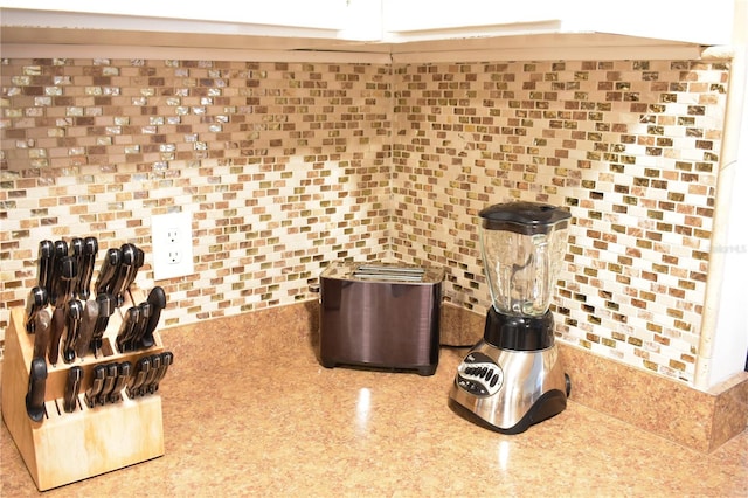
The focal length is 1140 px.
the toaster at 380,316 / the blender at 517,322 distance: 0.30 m.
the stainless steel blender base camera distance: 1.85 m.
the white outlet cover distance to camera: 2.02 m.
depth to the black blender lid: 1.85 m.
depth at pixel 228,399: 1.98 m.
